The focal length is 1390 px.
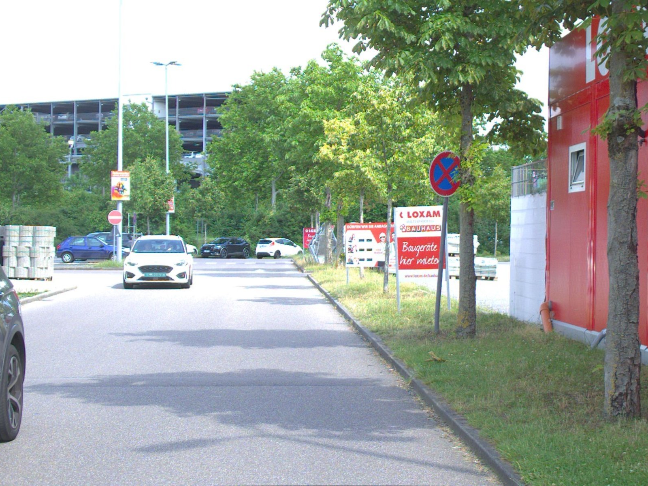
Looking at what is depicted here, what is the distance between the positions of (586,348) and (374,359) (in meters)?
3.26

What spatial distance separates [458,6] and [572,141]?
7.40 ft

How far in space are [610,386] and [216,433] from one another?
11.4ft

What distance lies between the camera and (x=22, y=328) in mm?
10122

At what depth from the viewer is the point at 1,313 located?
31.5 ft

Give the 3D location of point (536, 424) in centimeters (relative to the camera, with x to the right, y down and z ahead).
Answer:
(157, 133, 1026)

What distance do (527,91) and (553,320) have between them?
3140 millimetres

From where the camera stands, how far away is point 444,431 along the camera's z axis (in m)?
10.8

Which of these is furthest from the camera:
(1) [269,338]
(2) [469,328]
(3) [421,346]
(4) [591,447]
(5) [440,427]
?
(1) [269,338]

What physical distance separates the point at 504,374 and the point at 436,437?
2.64 meters

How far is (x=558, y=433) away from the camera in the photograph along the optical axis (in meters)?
9.61

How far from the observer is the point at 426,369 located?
47.0 ft

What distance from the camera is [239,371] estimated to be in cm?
1538

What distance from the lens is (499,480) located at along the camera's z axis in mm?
8654

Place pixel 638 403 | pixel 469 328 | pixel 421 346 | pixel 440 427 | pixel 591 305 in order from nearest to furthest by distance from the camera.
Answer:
pixel 638 403 < pixel 440 427 < pixel 591 305 < pixel 421 346 < pixel 469 328

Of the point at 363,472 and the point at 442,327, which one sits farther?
the point at 442,327

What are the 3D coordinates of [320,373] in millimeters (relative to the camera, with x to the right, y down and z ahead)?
(-34, 1410, 15069)

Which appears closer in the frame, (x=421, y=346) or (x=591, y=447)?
(x=591, y=447)

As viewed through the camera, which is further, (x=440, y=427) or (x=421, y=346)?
(x=421, y=346)

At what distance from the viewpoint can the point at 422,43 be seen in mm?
16434

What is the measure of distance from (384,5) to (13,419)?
25.4 ft

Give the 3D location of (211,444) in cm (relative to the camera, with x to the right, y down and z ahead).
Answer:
(-83, 147, 1020)

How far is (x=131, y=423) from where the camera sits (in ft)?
36.7
